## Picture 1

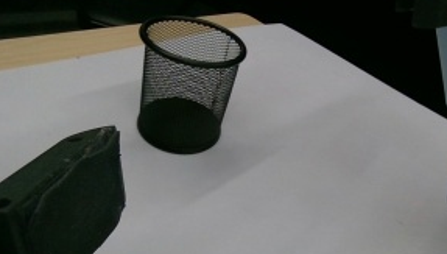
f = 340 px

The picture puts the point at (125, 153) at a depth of 311 mm.
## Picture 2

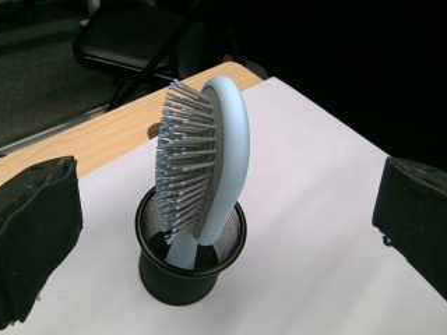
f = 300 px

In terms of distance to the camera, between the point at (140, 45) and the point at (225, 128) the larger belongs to the point at (140, 45).
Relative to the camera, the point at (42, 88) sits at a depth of 1316 mm.
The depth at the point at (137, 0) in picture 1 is 1137 mm.
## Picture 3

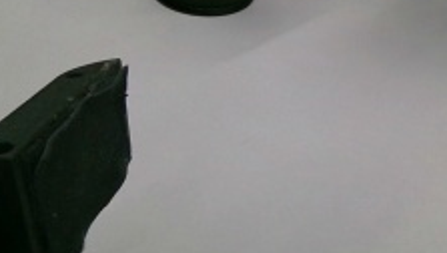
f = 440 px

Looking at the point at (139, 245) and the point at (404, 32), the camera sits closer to the point at (139, 245).
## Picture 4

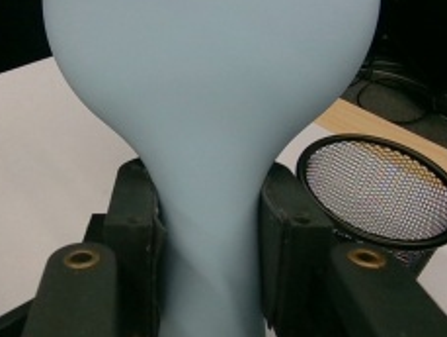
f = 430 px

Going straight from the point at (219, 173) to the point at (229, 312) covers 28 mm.
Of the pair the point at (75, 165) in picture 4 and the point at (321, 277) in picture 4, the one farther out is the point at (75, 165) in picture 4.
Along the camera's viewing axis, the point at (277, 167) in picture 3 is 225 mm out.
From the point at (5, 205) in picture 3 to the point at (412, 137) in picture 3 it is 227 mm.
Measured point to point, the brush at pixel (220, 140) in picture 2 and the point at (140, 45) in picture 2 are 905 mm apart.
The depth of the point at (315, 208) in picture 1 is 301 mm.
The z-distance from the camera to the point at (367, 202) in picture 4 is 299 mm.
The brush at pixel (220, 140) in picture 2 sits 138 mm from the camera.
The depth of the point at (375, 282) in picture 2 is 354 mm.
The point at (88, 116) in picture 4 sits 435 mm from the camera.
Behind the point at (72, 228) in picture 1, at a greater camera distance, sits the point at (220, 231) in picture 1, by 194 mm.
